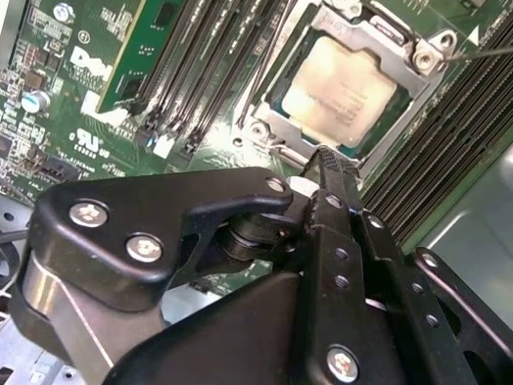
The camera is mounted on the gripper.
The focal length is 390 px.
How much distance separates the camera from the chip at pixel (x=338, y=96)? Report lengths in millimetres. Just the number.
180
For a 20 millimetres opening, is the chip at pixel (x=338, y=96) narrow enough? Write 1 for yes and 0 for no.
0
